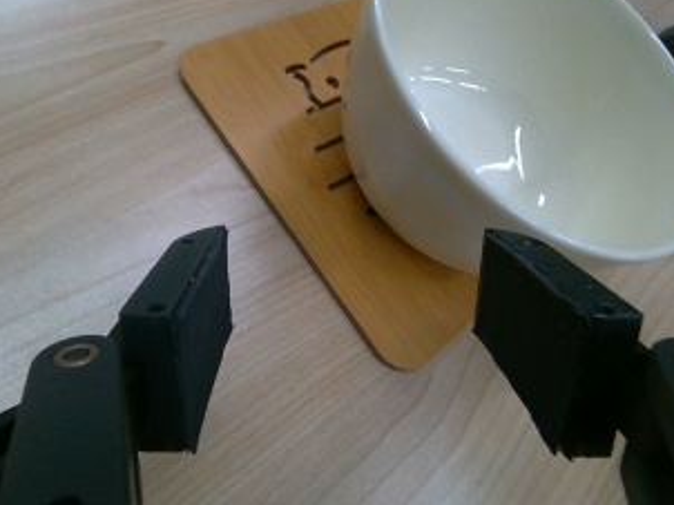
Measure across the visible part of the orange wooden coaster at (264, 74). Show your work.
Actual size ≈ 14.3 cm
Opposite edges: (266, 24), (406, 368)
Apparent size = √((406 - 266)² + (368 - 24)²) = 371 px
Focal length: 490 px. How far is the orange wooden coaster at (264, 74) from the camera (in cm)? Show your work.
Depth = focal length · actual size / apparent size = 490 · 14.3 / 371 = 18.9 cm
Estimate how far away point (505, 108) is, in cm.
19.8
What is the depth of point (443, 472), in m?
0.153
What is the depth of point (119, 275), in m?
0.141
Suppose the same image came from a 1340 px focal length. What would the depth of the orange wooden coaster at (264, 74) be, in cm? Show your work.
Depth = focal length · actual size / apparent size = 1340 · 14.3 / 371 = 51.6 cm
